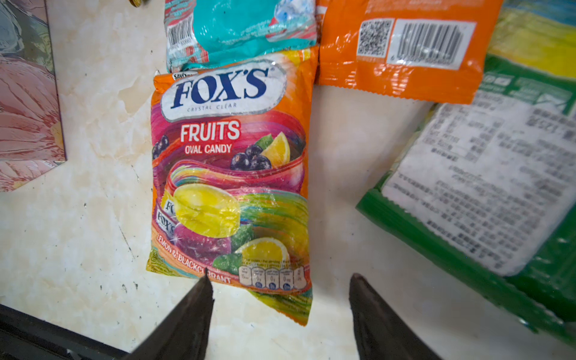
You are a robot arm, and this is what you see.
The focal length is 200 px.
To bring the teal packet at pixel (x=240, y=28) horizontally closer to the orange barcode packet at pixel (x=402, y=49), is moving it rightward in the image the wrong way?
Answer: no
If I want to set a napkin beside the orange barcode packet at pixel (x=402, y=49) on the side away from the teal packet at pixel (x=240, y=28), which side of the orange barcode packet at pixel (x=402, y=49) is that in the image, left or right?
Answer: right
